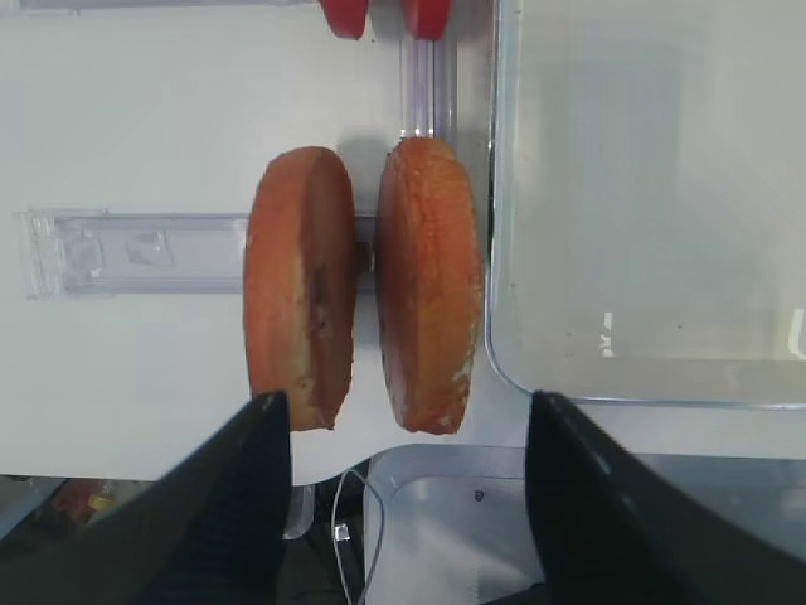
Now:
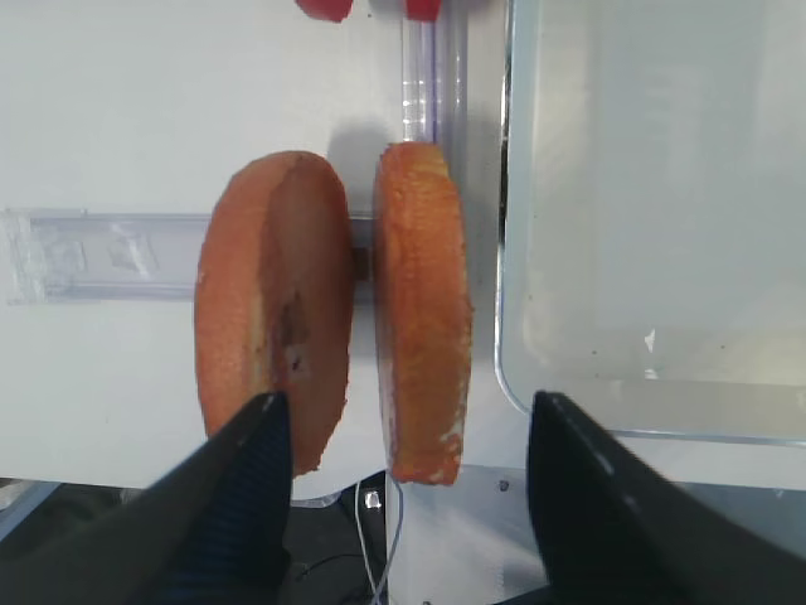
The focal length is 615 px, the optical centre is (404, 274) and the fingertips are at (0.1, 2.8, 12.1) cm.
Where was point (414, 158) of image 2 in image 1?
[426, 146]
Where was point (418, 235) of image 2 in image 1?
[436, 201]
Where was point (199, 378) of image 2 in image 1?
[246, 328]
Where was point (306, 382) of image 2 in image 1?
[329, 341]
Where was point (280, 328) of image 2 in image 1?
[314, 287]
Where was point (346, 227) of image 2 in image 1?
[352, 222]
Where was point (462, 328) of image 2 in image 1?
[474, 277]
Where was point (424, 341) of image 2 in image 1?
[442, 287]
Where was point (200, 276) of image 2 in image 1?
[249, 239]
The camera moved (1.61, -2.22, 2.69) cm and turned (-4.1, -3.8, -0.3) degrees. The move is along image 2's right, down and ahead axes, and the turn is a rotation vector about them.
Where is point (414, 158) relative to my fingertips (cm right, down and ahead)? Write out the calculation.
In image 1: (426, 146)
Lens distortion: small
Corrected for the turn = (426, 146) rotated by (4.1, 3.8, 0.3) degrees = (469, 99)
Parallax in y = 99 - 158 = -59 px
Pixels from centre = 99 - 274 = -175 px
Depth = (focal length * move down - pixels from centre * move ahead) / parallax = (615 * (-2.22) - (-175) * 2.69) / (-59) = (-1365.3 - (-470.75)) / (-59) = -894.55 / (-59) = 15.2 cm
Right of the camera = (x - centre x) * depth / focal length = (414 - 404) * 15.2 / 615 = 0.2 cm
Down from the camera = (y - centre y) * depth / focal length = (158 - 274) * 15.2 / 615 = -2.9 cm
Offset = (right, down, depth) - fingertips = (0.2, -2.9, 15.2) - (0.1, 2.8, 12.1) = (0.1, -5.7, 3.1) cm
Between the fingers? no
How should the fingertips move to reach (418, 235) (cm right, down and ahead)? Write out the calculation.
In image 1: (436, 201)
Lens distortion: small
Corrected for the turn = (436, 201) rotated by (4.1, 3.8, 0.3) degrees = (478, 156)
Parallax in y = 156 - 235 = -79 px
Pixels from centre = 156 - 274 = -118 px
Depth = (focal length * move down - pixels from centre * move ahead) / parallax = (615 * (-2.22) - (-118) * 2.69) / (-79) = (-1365.3 - (-317.42)) / (-79) = -1047.88 / (-79) = 13.3 cm
Right of the camera = (x - centre x) * depth / focal length = (418 - 404) * 13.3 / 615 = 0.3 cm
Down from the camera = (y - centre y) * depth / focal length = (235 - 274) * 13.3 / 615 = -0.8 cm
Offset = (right, down, depth) - fingertips = (0.3, -0.8, 13.3) - (0.1, 2.8, 12.1) = (0.2, -3.6, 1.2) cm
Between the fingers? no
